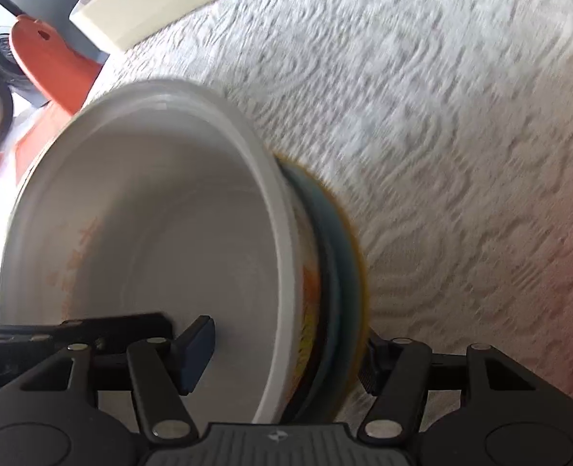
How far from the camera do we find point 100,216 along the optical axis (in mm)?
132

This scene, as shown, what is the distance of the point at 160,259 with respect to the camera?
14.1 centimetres

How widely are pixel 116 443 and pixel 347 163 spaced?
20.2 cm

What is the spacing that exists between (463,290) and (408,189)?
0.215 ft

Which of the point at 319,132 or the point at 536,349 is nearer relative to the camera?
the point at 536,349

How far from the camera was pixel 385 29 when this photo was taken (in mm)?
246

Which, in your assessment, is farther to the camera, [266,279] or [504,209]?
[504,209]

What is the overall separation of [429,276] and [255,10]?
0.32 meters

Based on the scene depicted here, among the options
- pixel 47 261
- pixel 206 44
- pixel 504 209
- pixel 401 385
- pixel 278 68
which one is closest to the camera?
pixel 401 385

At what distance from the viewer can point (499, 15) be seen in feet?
0.67

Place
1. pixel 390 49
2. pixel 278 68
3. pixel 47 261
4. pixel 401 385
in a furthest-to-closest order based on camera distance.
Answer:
pixel 278 68
pixel 390 49
pixel 47 261
pixel 401 385

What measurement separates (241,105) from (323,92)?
0.07m

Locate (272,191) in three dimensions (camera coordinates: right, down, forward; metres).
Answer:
(-0.003, -0.009, 0.078)

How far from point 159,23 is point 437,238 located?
434 millimetres

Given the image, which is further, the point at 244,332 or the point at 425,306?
the point at 425,306

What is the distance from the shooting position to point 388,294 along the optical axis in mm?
184

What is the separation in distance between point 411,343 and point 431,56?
21.3 centimetres

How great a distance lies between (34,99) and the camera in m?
1.66

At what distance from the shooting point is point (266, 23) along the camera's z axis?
1.028 ft

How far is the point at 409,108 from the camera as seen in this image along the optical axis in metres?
0.21

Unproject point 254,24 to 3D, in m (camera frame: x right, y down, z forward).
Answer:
(-0.031, -0.212, 0.322)

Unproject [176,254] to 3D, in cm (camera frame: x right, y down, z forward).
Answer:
(-4.4, 0.9, 13.9)

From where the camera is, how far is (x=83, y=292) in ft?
0.44
